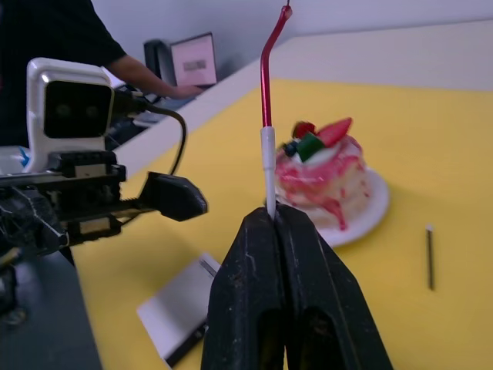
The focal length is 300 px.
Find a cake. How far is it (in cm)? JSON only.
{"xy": [320, 167], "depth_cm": 24.4}
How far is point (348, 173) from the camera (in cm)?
24.3
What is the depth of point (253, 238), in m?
0.07
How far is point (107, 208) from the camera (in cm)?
20.6
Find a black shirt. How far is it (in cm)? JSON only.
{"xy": [64, 30], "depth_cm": 85.1}
